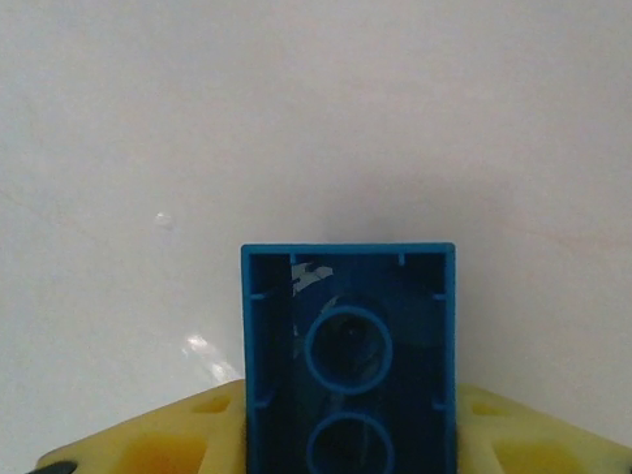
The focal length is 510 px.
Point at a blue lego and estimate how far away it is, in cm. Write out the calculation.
Position in the image: (349, 323)
Edges: (246, 393), (453, 390)
Size in pixels = sqrt((453 - 246)**2 + (393 - 390)**2) = 207 px
Physical size ~ 3.1 cm
Distance from the camera = focal length * physical size / size in pixels = 510 * 3.1 / 207 = 7.6 cm
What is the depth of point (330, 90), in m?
0.11
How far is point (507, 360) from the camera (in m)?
0.10
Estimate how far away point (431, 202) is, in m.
0.11
